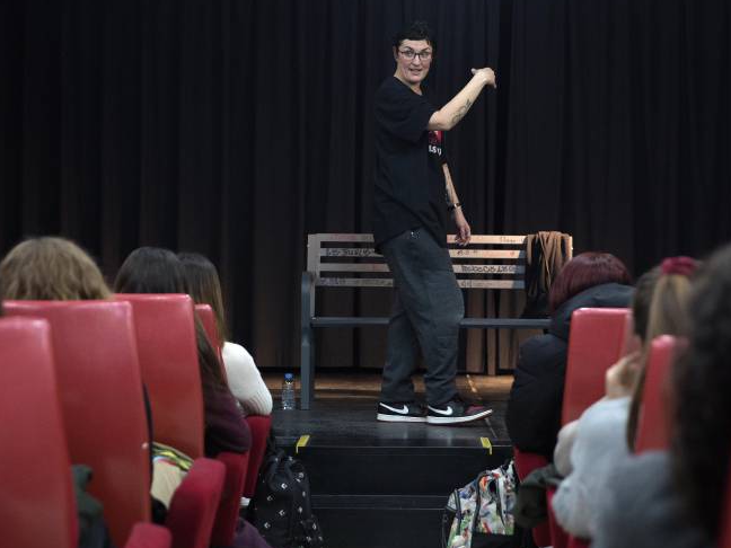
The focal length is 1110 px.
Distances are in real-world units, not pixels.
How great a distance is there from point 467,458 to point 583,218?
3189mm

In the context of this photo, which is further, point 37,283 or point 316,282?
point 316,282

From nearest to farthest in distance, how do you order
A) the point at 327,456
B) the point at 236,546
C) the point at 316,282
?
the point at 236,546, the point at 327,456, the point at 316,282

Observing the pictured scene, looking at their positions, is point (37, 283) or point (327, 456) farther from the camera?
point (327, 456)

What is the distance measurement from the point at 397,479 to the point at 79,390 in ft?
7.17

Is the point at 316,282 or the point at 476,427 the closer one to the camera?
the point at 476,427

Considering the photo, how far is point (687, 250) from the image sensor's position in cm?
676

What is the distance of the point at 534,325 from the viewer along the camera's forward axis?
5055 mm

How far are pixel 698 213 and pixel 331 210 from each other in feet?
7.24

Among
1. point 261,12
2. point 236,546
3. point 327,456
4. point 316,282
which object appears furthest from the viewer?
point 261,12

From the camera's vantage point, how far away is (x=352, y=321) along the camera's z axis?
5.11 meters

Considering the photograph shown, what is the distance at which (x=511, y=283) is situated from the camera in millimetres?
5706

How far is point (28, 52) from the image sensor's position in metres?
6.72

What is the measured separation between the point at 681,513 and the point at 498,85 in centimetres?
588

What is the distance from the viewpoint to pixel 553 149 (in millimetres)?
6654

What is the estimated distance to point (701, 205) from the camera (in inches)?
262

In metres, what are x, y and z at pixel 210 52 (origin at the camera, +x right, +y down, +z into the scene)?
(-0.93, -1.33, 6.70)

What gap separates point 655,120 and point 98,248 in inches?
136

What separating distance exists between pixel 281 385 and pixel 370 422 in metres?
1.85

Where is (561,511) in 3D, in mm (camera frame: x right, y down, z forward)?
(315, 382, 1783)

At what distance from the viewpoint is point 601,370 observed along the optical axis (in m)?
2.39

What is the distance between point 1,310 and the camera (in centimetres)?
149

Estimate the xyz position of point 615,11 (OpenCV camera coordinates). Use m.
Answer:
(1.49, -1.56, 6.63)
